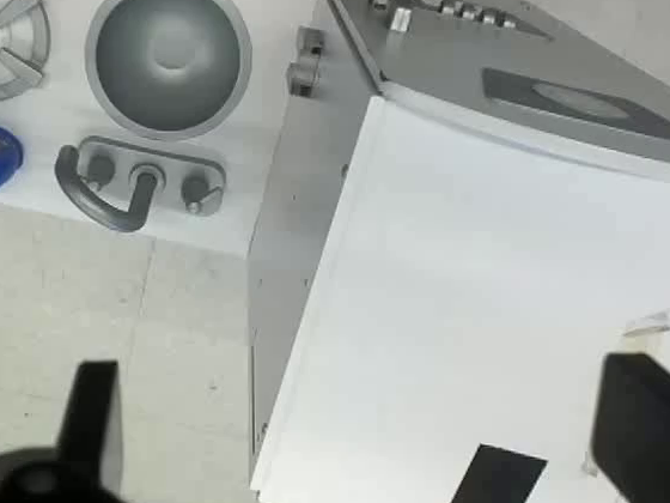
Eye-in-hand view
* **camera-to-point at (158, 76) distance:** 876 millimetres
* **the point at (126, 13) distance from lens:** 829 millimetres
* **more remote of the point at (146, 410) and the point at (2, 495):** the point at (146, 410)
* **distance camera to the point at (365, 449):** 582 millimetres
* **sensor-to-point at (489, 278) distance:** 530 millimetres
* **the point at (160, 485) distance from viewpoint:** 1620 millimetres
